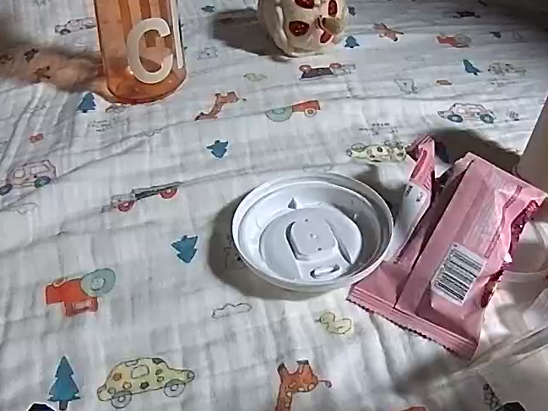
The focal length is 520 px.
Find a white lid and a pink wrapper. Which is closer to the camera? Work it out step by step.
White lid: pixel (302, 231), depth ≈ 32.4 cm
Pink wrapper: pixel (433, 287), depth ≈ 28.1 cm
Comparison: 28.1 < 32.4
Closer to the camera: pink wrapper
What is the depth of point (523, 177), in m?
0.335
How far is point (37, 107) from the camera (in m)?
0.431
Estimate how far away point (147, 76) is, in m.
0.412
